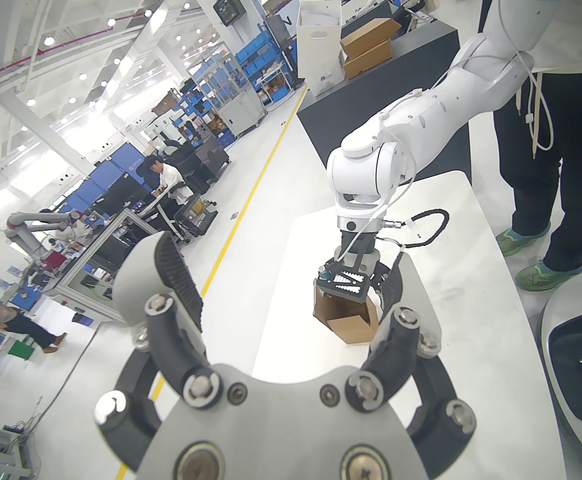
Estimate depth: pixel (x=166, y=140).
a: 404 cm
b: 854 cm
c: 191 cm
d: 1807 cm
a: 404 cm
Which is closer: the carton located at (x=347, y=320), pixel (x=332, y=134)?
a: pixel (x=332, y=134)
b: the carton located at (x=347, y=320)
b: the carton located at (x=347, y=320)
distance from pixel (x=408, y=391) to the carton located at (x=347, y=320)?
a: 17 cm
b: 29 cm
a: 17 cm
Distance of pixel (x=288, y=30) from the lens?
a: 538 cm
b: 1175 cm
a: 538 cm
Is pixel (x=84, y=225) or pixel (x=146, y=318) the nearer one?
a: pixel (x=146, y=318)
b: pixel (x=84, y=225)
a: pixel (x=146, y=318)
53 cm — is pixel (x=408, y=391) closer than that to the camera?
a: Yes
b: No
a: Yes
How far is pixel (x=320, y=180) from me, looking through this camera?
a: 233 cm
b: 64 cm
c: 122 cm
a: 233 cm
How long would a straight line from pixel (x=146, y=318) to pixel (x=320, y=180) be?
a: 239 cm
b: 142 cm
a: 239 cm
